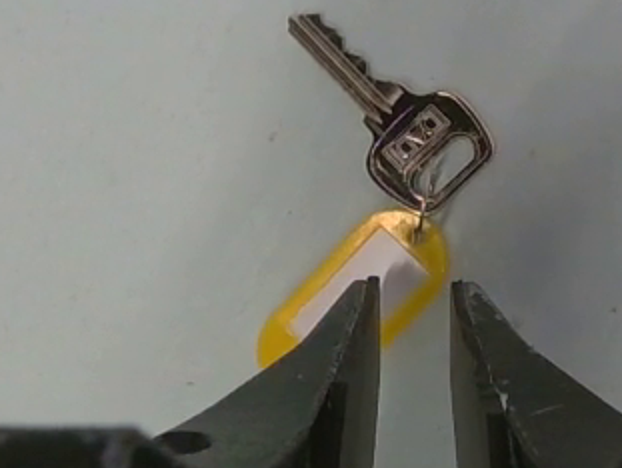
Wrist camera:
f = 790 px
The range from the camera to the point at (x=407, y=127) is 16cm.
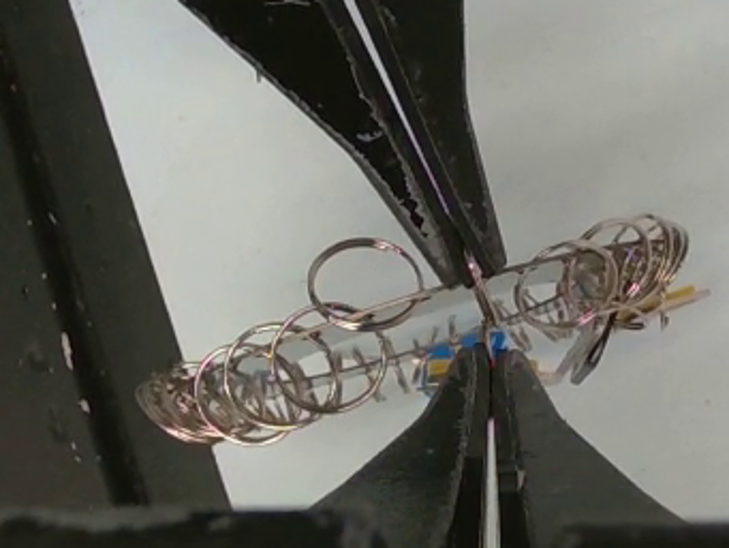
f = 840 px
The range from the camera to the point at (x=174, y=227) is 38cm.
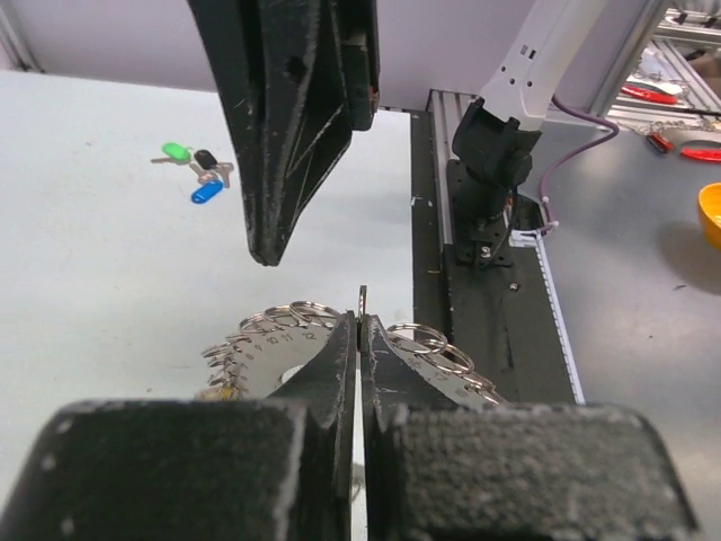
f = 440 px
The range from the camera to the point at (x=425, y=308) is 50cm.
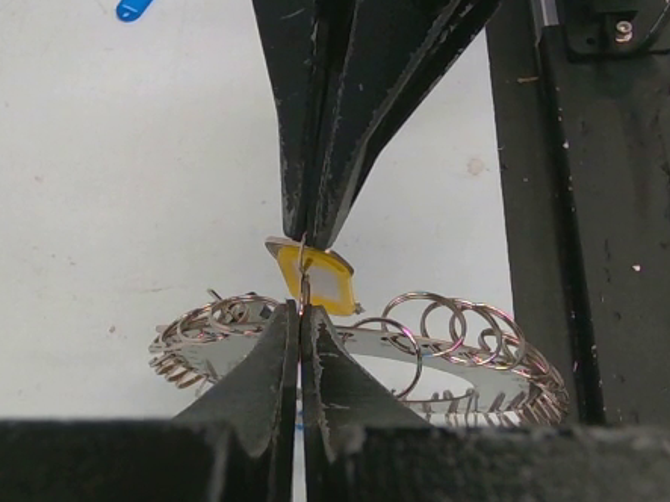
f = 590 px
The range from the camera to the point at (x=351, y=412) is 8cm.
